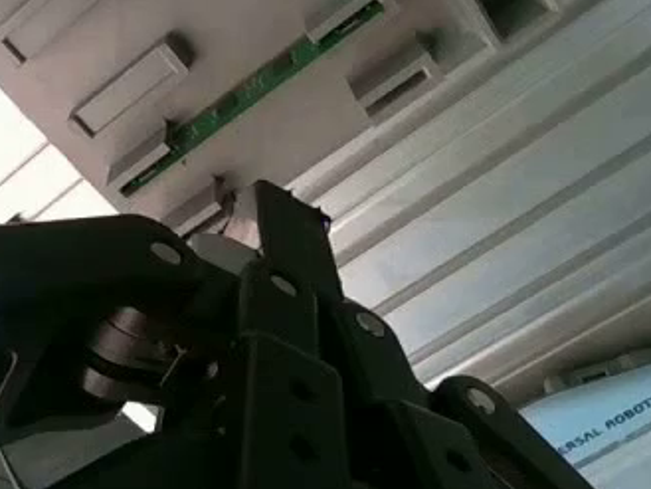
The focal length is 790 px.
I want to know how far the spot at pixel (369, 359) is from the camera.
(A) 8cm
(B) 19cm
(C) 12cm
(C)
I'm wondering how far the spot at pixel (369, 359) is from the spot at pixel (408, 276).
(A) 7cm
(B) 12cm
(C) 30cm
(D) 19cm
(C)
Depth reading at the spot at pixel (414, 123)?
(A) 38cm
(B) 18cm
(A)
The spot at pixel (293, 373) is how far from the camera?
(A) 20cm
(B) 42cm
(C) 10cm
(C)
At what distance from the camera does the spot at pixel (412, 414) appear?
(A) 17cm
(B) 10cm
(B)
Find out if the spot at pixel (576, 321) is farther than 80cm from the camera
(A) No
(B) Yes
(A)
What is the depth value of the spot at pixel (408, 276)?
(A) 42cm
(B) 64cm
(A)
